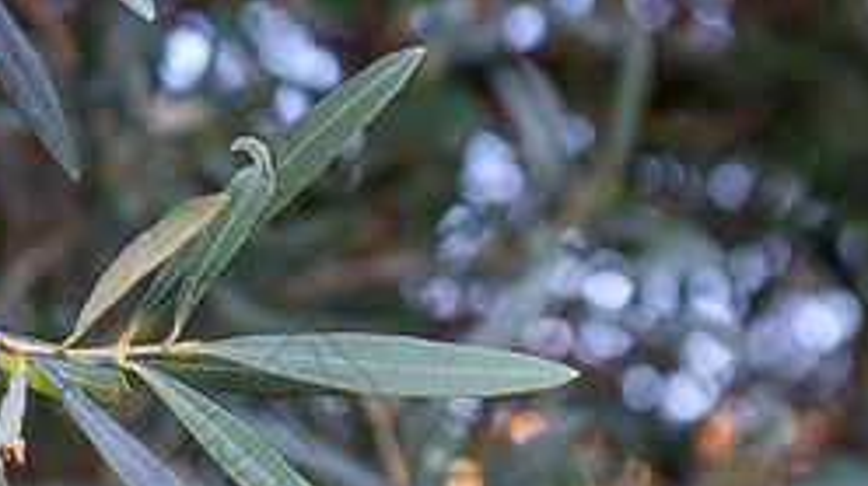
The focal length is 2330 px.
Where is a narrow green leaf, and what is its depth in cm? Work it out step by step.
Position in the image: (393, 365)
Edges: (194, 351), (572, 379)
Span in the image = √((572 - 194)² + (379 - 351)²) = 379 px
Real span ≈ 6.7 cm
Depth = focal length · real span / span in the image = 2330 · 6.7 / 379 = 41.2 cm
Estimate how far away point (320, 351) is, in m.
0.418
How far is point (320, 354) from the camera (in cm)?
41.7
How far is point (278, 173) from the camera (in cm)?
43.2
